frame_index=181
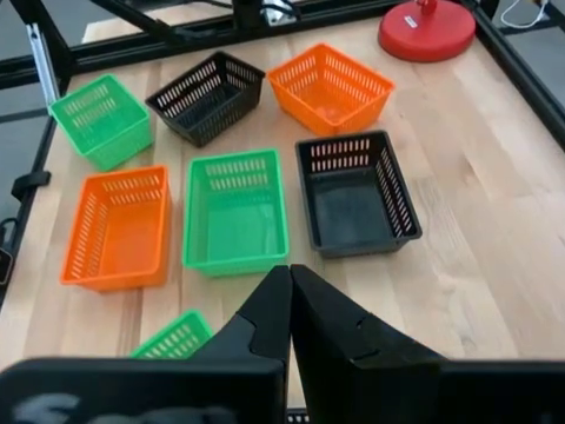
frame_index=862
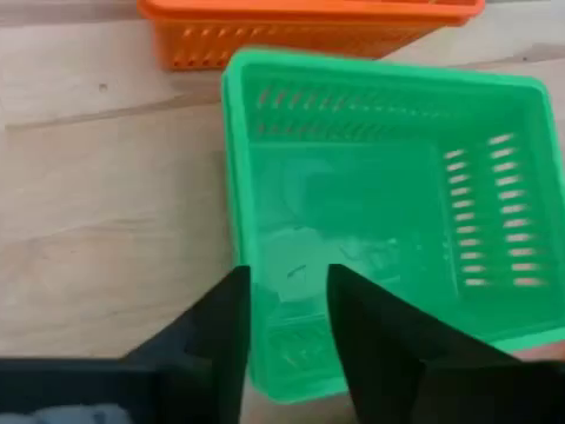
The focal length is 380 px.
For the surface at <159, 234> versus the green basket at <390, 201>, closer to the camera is the surface at <159, 234>.
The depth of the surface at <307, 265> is 18 cm.
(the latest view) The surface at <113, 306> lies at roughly 15 cm from the camera.
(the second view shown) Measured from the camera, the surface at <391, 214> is 20 cm away.
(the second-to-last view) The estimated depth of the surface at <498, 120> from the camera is 52 cm.
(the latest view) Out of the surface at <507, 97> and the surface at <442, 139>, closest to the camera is the surface at <507, 97>.
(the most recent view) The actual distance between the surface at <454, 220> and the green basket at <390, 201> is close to 4 cm.
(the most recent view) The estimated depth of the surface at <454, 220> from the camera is 21 cm.
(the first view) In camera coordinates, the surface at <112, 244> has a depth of 46 cm.
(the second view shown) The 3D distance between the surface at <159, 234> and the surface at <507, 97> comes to 16 cm.
